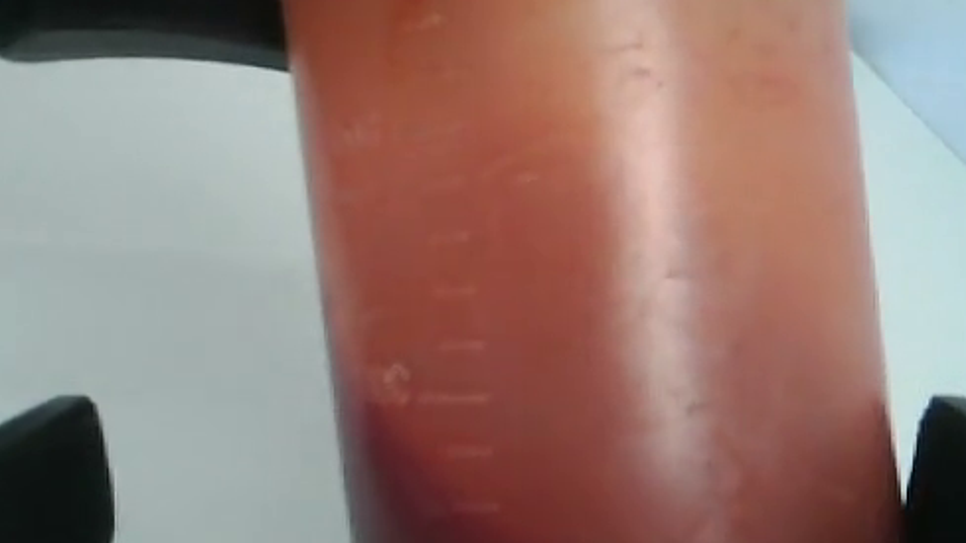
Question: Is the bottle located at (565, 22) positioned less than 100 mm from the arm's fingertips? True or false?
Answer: True

